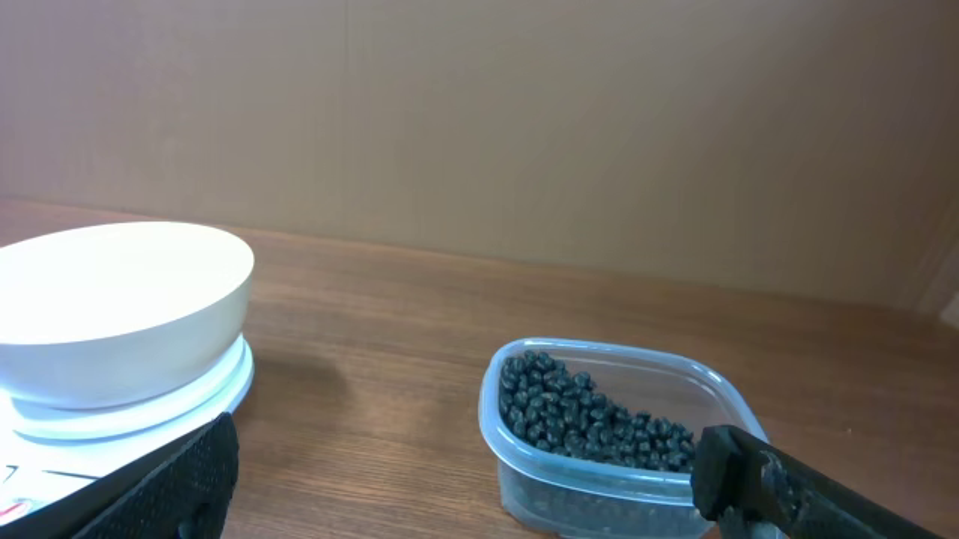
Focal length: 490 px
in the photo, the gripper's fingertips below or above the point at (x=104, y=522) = above
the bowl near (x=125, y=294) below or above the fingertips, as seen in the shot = above
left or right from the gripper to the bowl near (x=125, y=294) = left
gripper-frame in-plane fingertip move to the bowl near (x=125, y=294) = 11 in left; 4 in down
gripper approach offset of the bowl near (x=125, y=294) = 10 in
